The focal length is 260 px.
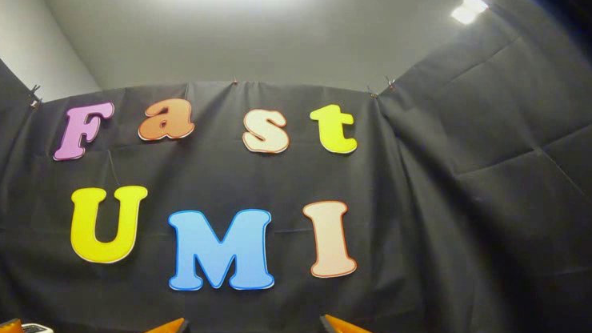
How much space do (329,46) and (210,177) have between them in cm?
171.1

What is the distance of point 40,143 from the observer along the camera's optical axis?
0.706m

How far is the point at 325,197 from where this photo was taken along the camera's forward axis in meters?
0.886

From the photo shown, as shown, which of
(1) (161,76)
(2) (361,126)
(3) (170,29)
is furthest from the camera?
(1) (161,76)

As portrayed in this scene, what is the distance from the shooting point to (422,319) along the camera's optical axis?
682 mm

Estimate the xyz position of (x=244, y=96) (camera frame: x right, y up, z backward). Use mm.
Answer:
(-212, 356, -1085)

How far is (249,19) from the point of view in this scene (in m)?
1.680

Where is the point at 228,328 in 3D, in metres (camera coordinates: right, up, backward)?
(-0.184, -0.536, -0.596)

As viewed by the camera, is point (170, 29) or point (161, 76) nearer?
point (170, 29)

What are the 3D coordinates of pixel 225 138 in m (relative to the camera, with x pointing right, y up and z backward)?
(-0.258, 0.122, -0.933)

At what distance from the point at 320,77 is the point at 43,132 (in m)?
2.129

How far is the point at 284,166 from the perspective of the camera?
3.022ft

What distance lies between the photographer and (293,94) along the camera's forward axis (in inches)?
46.01

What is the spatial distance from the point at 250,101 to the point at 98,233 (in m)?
0.842

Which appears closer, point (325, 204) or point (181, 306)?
point (181, 306)

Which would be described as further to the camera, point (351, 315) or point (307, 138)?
point (307, 138)

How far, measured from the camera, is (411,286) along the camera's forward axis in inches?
29.48

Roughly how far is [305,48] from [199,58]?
90.5 cm

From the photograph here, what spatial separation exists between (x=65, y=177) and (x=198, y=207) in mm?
598

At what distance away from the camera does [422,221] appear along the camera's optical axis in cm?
83.2

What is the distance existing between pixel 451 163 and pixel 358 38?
1525 millimetres

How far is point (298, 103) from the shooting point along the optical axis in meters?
1.133

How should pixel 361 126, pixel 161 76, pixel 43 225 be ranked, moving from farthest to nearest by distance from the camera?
pixel 161 76 → pixel 361 126 → pixel 43 225
